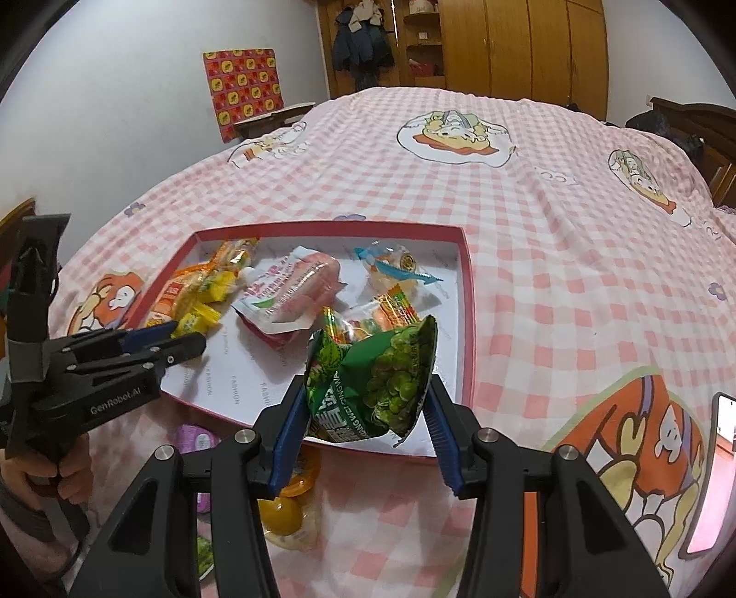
Query: camera to point (163, 217) distance pls
A) 85.9 cm
B) 40.4 cm
Result: B) 40.4 cm
Query: Taking depth into account, what's the distance between point (295, 255) and point (499, 83)?
A) 146.1 cm
B) 283.6 cm
Result: B) 283.6 cm
Query: Guess how far point (565, 287) is from the lens.
A) 19.7 cm
B) 8.3 cm
C) 12.8 cm
D) 5.4 cm
Result: A) 19.7 cm
Query: For this image, determine the depth of point (595, 430).
A) 21.6 cm
B) 6.1 cm
C) 11.5 cm
Result: C) 11.5 cm
Query: Depth reading at point (606, 234)?
A) 14.1 cm
B) 26.3 cm
Result: B) 26.3 cm
